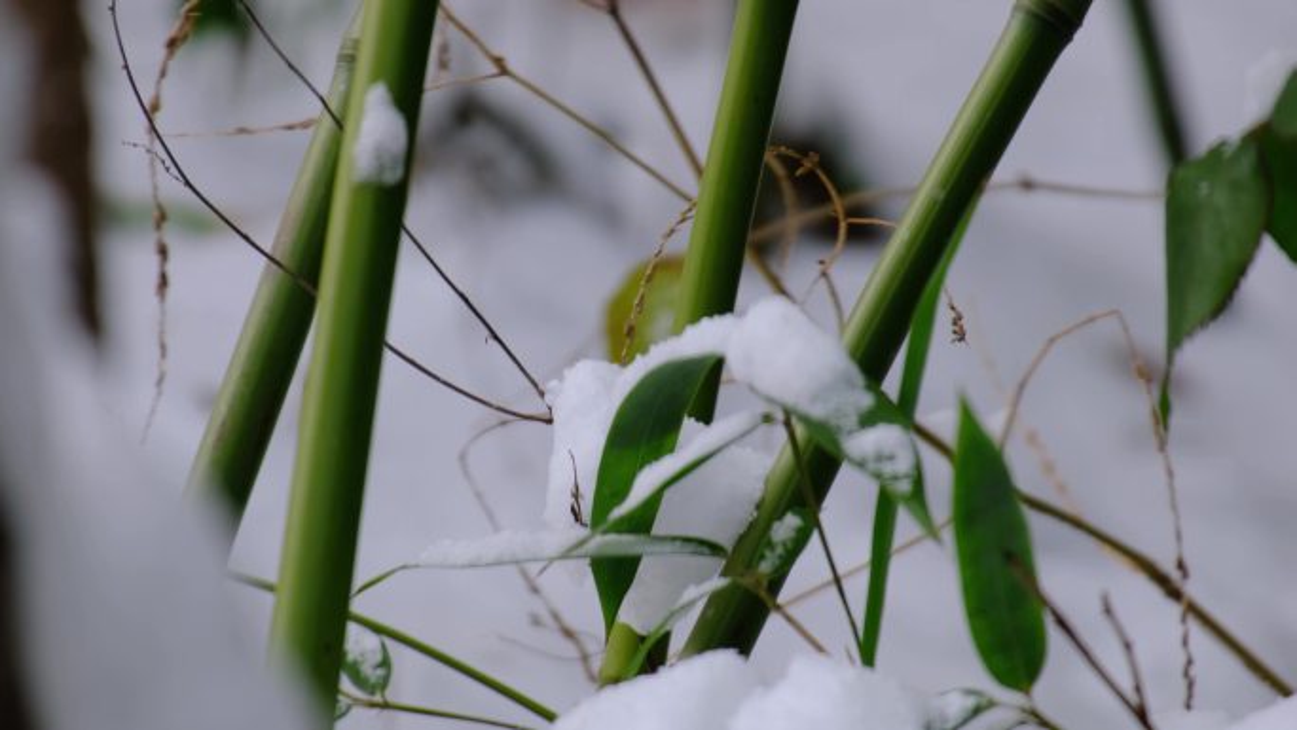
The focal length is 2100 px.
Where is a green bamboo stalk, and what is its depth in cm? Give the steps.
Pixel: (274, 319)
Edge pixels: (228, 547), (357, 16)
Apparent size = √((357 - 228)² + (547 - 16)²) = 546 px
True size ≈ 14.2 cm
Depth = focal length × true size / apparent size = 2100 × 14.2 / 546 = 54.6 cm
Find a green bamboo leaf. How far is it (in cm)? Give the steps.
Pixel: (545, 552)
Edge pixels: (351, 594), (719, 545)
Apparent size = √((719 - 351)² + (594 - 545)²) = 371 px
True size ≈ 8.9 cm
Depth = focal length × true size / apparent size = 2100 × 8.9 / 371 = 50.4 cm
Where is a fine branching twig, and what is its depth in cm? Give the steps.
Pixel: (1159, 446)
Edge pixels: (1079, 321), (1189, 708)
Apparent size = √((1189 - 1079)² + (708 - 321)²) = 402 px
True size ≈ 12.0 cm
Depth = focal length × true size / apparent size = 2100 × 12.0 / 402 = 62.7 cm
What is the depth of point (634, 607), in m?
0.530
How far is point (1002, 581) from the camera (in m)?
0.465
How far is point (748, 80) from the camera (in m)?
0.522
